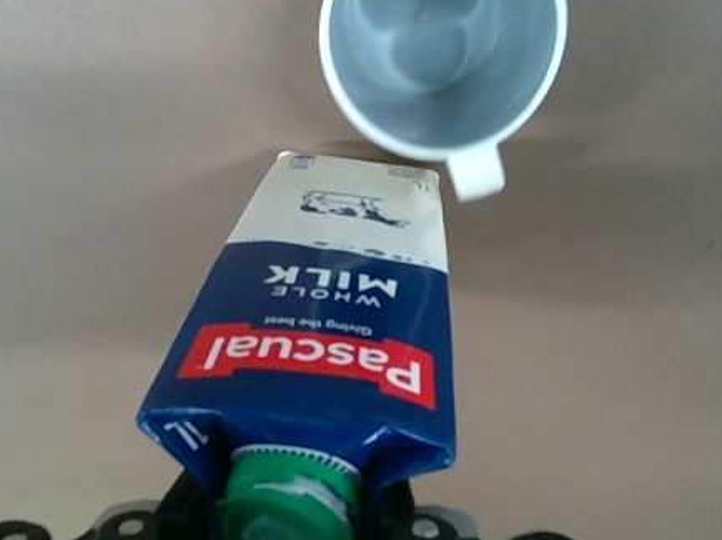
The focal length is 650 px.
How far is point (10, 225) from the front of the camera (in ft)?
1.141

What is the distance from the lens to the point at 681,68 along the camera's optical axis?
0.305 metres

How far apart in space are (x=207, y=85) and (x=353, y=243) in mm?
163

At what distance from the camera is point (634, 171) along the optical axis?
0.328m

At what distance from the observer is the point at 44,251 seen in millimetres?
355

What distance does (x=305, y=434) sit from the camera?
0.405 feet

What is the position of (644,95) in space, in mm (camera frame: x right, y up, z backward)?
(136, 84, -311)

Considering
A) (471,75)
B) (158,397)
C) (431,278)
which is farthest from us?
(471,75)

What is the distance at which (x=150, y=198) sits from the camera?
34.0 cm

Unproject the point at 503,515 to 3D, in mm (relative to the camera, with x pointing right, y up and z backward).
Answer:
(94, -163, -433)

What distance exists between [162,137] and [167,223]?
0.048 m

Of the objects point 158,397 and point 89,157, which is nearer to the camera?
point 158,397

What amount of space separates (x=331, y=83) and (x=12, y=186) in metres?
0.215

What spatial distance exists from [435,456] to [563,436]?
0.306 m

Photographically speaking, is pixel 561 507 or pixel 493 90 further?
pixel 561 507

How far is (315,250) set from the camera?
18.8 cm

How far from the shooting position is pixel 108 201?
0.341 m

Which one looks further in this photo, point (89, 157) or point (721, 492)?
point (721, 492)

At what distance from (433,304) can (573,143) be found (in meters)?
0.189

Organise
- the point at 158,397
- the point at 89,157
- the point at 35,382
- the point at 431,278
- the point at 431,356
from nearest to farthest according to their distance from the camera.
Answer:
the point at 158,397 < the point at 431,356 < the point at 431,278 < the point at 89,157 < the point at 35,382

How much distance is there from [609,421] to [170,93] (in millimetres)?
314

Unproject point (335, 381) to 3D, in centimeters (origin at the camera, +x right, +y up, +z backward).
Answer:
(-0.5, -2.3, -13.2)

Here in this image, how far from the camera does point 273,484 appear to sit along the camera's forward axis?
121 mm
